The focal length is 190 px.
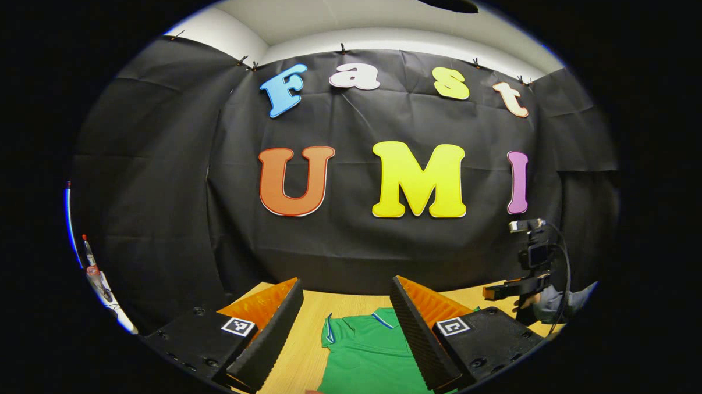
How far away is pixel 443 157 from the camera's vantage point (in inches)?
23.44

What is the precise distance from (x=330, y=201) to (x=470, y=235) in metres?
0.52

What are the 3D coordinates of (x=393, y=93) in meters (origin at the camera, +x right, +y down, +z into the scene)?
(0.175, -0.492, 0.654)

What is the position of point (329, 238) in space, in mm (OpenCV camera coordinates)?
(-74, 160, 613)

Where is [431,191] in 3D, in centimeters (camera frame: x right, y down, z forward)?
(27.0, -2.3, 58.9)

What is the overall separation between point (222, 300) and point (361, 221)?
746 millimetres

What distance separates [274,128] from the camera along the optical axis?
70.9 cm

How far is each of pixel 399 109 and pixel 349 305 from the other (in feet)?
2.70

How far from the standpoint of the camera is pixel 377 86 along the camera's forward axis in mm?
668

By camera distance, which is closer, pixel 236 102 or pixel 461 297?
pixel 461 297

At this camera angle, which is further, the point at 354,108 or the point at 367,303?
the point at 354,108

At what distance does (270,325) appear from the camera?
0.225 feet

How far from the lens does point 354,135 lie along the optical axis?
655 mm

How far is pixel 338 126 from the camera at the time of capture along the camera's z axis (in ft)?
2.19

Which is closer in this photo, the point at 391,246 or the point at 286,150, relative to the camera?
the point at 391,246

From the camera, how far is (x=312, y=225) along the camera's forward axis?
0.62m

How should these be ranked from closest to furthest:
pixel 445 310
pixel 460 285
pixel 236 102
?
1. pixel 445 310
2. pixel 460 285
3. pixel 236 102

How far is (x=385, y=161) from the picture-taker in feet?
2.04

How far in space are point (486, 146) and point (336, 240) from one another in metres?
0.70

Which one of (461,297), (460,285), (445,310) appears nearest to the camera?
(445,310)

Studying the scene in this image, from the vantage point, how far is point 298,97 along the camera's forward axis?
0.71 meters

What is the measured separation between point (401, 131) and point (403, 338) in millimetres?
737

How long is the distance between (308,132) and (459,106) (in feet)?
2.11
